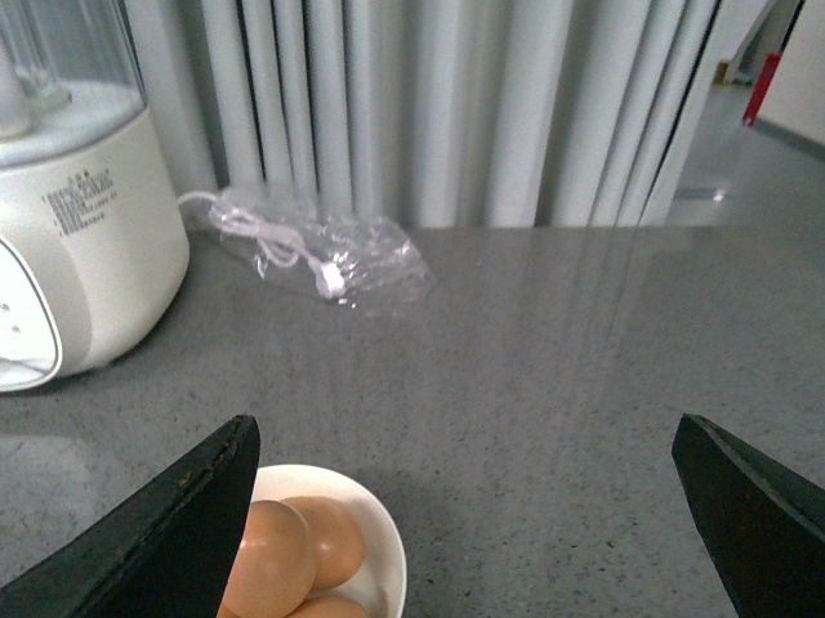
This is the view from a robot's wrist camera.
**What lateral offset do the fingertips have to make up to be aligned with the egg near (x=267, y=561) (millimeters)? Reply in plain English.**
In the left-right direction, the egg near (x=267, y=561) is displaced from the claw by 64 mm left.

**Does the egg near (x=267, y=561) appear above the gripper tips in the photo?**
No.

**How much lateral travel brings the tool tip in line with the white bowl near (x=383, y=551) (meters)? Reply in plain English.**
The side-to-side move that centers the gripper on the white bowl near (x=383, y=551) is 0.02 m left.

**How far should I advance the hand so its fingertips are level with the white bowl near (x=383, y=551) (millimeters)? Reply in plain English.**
The forward distance from the fingertips along the gripper's pointing direction to the white bowl near (x=383, y=551) is 76 mm.

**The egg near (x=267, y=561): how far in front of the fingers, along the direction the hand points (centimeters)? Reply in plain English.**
The forward distance from the fingertips along the gripper's pointing direction to the egg near (x=267, y=561) is 5 cm.

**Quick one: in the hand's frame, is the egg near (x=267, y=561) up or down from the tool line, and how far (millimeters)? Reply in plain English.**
The up/down move of the end effector in its own frame that lines it up with the egg near (x=267, y=561) is 111 mm down.

